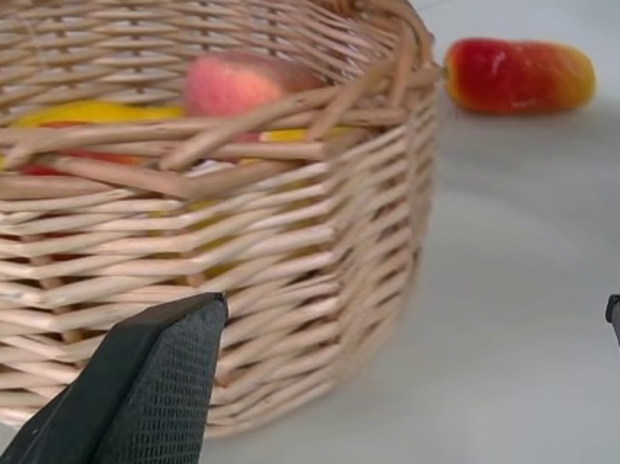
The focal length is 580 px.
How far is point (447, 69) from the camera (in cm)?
36.7
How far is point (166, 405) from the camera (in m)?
0.075
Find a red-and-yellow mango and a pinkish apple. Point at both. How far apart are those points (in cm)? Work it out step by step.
Red-and-yellow mango: at (517, 74), depth: about 36.5 cm
Pinkish apple: at (251, 77), depth: about 24.2 cm
Offset across the image: about 15.2 cm
Depth offset = 36.5 - 24.2 = 12.3 cm
Total distance = sqrt(offset across the image^2 + depth offset^2) = sqrt(15.2^2 + 12.3^2) = 19.6 cm
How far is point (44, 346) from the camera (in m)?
0.147
